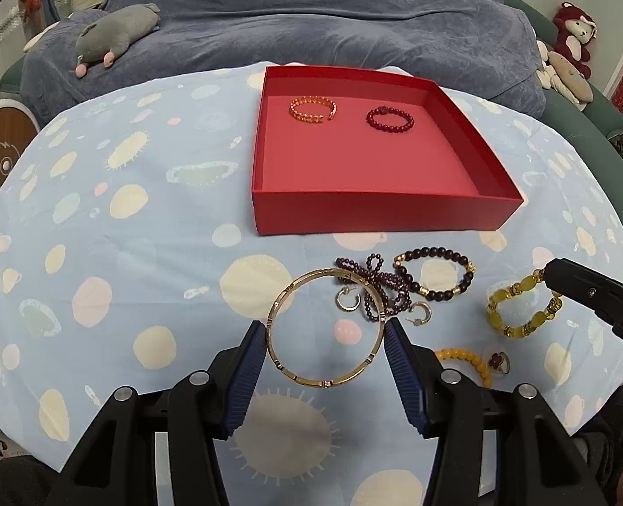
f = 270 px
Less than 300 millimetres from the camera: is that where the spot at pixel (367, 453) is?
Answer:
Yes
how far behind the spot at pixel (293, 445), depth-wise, is the spot at pixel (471, 285)?
Answer:
67 millimetres
For the spot at pixel (436, 45) and the spot at pixel (155, 275), how much farther from the camera is the first?
Answer:
538 millimetres
Checking: how far is the desk at (100, 240) from my camera right now?
Answer:
203 millimetres
Please determine how far apart the spot at pixel (155, 275) and the desk at (100, 240) are.
Answer:
83 millimetres
What's the z-distance of the spot at pixel (348, 290) from the camera?
Answer:
197 millimetres
Estimate depth: the spot at pixel (504, 263).
Answer:
220 millimetres
